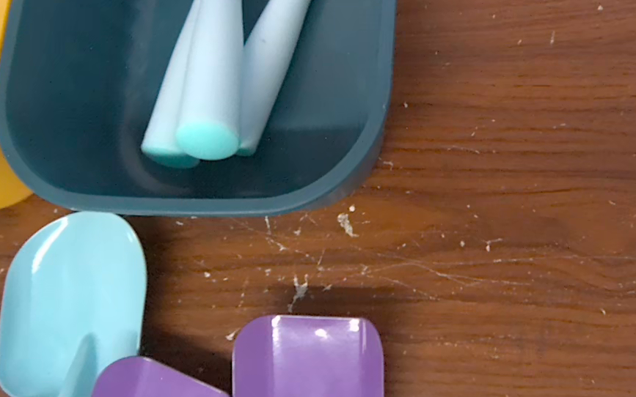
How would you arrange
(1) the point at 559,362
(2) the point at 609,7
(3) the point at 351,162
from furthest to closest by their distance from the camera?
(2) the point at 609,7 → (1) the point at 559,362 → (3) the point at 351,162

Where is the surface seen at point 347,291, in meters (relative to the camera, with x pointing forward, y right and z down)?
(0.251, 0.017, 0.043)

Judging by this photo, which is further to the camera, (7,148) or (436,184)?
(436,184)

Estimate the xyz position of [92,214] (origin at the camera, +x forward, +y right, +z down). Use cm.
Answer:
(26.6, -10.7, 0.7)

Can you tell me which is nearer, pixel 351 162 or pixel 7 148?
pixel 351 162

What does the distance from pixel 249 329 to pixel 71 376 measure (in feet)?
0.304

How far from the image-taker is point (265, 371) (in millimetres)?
234

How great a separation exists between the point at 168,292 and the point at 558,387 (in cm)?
19.7

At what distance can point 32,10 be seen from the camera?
237 millimetres

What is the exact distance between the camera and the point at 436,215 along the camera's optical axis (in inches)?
9.74

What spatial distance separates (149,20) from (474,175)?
0.201 metres

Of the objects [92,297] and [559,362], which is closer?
[559,362]

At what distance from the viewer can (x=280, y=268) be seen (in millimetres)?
261

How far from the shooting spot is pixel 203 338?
263mm

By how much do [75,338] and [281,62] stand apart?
0.163 meters

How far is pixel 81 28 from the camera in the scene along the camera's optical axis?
0.263 meters

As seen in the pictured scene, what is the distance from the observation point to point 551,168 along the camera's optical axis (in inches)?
9.36

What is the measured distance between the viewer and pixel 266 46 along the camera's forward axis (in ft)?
0.848

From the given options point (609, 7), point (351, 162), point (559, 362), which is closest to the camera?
point (351, 162)

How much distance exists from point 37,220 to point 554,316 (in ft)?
0.905

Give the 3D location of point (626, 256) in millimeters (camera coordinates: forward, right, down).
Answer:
(222, 151, 27)

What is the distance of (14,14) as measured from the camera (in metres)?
0.232
